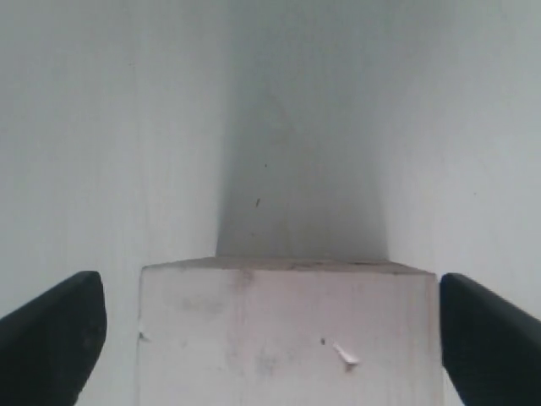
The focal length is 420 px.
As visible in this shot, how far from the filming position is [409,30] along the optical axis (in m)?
0.197

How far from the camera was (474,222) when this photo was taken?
0.608ft

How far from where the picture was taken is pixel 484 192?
0.186 m

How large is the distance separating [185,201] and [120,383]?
0.090m

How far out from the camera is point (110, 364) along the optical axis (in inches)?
7.87

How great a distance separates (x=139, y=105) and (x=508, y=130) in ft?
0.568

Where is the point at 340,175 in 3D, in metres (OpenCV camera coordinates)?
(0.033, -0.005, 0.193)

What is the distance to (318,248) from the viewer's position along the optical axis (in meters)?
0.191

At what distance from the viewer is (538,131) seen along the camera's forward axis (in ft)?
0.609

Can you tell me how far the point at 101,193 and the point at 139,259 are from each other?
38mm

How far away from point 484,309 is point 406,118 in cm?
11.4

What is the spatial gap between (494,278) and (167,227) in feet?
0.490

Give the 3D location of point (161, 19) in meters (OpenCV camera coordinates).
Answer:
(-0.055, -0.084, 0.213)

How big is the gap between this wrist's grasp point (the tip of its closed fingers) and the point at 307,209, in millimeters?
79

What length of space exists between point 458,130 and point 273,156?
0.085 metres

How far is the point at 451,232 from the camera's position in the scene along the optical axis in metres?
0.186

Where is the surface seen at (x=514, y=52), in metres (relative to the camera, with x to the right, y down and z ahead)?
(0.111, -0.061, 0.190)

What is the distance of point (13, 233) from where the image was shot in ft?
0.692

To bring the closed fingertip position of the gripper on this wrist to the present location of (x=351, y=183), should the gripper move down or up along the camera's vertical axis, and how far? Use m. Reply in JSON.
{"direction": "up", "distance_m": 0.033}

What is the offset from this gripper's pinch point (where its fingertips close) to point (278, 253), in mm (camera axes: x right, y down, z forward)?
(5, -1, 73)

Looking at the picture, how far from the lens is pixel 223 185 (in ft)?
0.655

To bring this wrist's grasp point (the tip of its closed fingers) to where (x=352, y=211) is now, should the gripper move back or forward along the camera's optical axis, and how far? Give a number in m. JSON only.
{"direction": "forward", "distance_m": 0.071}
